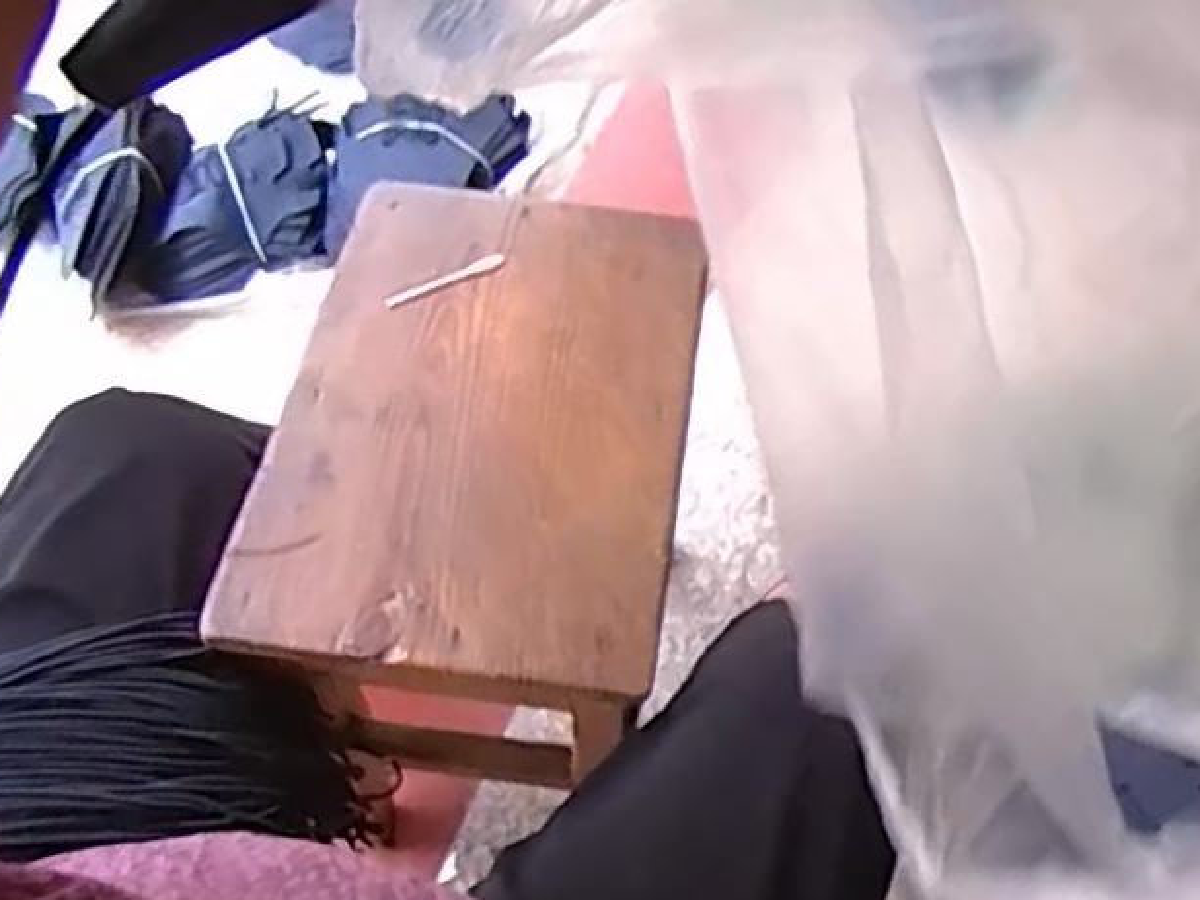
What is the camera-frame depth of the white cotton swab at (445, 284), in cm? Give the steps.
Edge pixels: (386, 307), (506, 257)
Actual span across the line of sight ≈ 8.0 cm
Span in the image = √((506 − 386)² + (307 − 257)²) = 130 px
Focal length ≈ 1140 px
Depth = focal length × actual span ÷ span in the image = 1140 × 8.0 ÷ 130 = 70.2 cm
